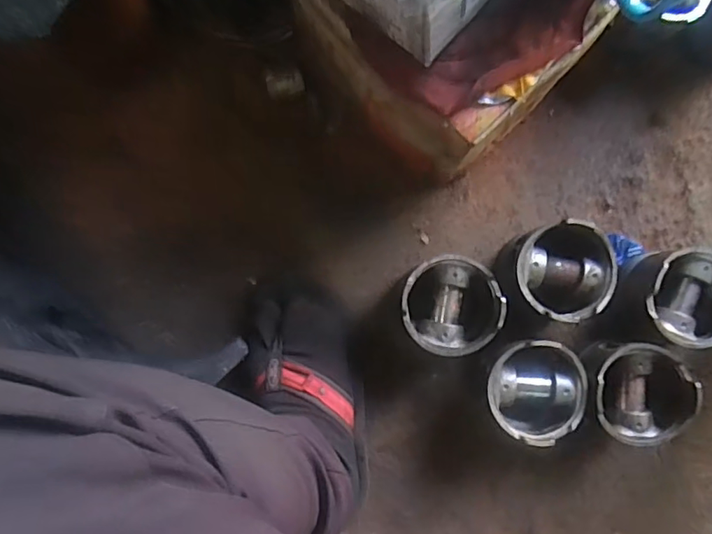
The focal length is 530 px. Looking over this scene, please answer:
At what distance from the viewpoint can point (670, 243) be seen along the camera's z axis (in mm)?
582

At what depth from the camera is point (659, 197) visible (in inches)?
23.00

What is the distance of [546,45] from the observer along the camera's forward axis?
40.4cm

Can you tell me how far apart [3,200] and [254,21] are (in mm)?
324

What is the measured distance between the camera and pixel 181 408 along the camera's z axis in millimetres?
220

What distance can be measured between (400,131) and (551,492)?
1.343 ft

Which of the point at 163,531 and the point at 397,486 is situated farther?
the point at 397,486

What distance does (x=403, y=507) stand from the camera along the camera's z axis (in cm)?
56.0

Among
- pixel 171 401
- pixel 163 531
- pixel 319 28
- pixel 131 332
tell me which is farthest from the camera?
pixel 131 332

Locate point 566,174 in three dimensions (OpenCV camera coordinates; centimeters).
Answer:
(23.0, -10.1, 58.0)

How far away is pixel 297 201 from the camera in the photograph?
57.8cm

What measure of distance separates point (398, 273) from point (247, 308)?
16.4 cm

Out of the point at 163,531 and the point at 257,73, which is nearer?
the point at 163,531

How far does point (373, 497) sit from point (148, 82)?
0.50 m

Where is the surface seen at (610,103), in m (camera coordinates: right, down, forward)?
(0.279, -0.178, 0.582)

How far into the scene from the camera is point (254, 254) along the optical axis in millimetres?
570

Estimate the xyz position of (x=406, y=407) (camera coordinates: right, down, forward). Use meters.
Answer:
(0.054, 0.151, 0.566)

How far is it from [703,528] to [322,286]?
0.49 m

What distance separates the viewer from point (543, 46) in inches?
15.89

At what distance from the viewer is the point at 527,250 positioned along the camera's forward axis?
1.657 feet

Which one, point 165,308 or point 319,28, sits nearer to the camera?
point 319,28

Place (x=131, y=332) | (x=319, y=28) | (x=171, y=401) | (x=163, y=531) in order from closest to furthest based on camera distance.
(x=163, y=531) → (x=171, y=401) → (x=319, y=28) → (x=131, y=332)

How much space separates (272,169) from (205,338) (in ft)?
0.64
